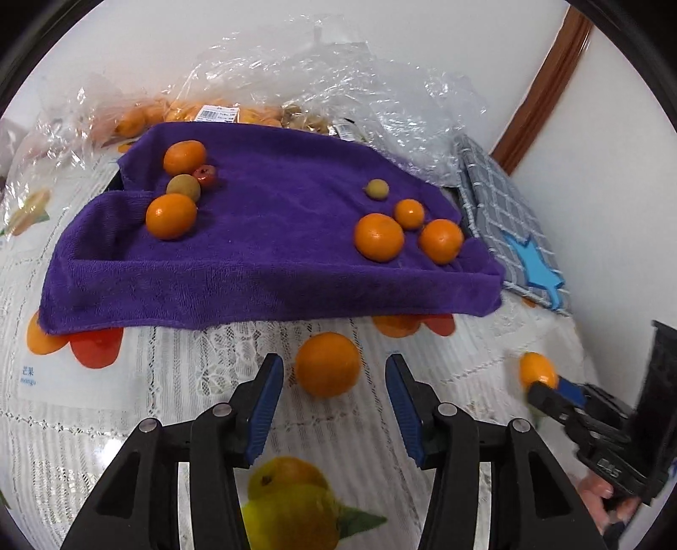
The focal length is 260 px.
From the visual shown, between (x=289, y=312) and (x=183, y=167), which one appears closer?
(x=289, y=312)

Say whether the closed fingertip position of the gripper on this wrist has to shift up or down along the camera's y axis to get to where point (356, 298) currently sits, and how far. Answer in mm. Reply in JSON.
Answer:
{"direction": "up", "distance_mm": 32}

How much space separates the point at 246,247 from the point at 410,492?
0.188 meters

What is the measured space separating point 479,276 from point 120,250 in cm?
27.4

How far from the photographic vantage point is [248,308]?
13.7cm

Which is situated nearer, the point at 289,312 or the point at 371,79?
the point at 289,312

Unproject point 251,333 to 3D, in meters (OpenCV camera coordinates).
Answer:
(-0.048, 0.023, 0.144)

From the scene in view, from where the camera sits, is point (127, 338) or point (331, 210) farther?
point (331, 210)

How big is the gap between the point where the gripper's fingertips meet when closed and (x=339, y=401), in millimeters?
26

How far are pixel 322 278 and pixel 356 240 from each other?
72mm

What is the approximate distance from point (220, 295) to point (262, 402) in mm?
66

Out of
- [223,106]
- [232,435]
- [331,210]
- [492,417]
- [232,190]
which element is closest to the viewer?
[232,435]

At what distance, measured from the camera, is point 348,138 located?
301 millimetres

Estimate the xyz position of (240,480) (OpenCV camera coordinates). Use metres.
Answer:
(-0.044, 0.088, 0.094)

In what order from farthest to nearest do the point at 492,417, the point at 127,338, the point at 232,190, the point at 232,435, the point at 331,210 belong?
the point at 331,210 > the point at 232,190 > the point at 492,417 > the point at 127,338 > the point at 232,435

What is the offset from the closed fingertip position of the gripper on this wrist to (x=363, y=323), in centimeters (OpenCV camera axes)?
(2.0, -1.5, 4.4)

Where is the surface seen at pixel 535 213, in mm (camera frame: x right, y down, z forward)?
(495, -199, 479)

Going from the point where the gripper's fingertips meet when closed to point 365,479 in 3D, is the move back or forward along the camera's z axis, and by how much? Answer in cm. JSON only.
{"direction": "back", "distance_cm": 1.8}

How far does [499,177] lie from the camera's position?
38.5 cm

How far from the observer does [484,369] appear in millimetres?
187

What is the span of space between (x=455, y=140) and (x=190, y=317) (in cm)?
38.2

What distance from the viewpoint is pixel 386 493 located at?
110 millimetres

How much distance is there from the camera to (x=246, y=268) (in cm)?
12.2

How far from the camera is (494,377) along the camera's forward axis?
185mm

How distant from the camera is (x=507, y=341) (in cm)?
21.9

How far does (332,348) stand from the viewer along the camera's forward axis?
0.408 feet

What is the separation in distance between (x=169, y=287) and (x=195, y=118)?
10.88 inches
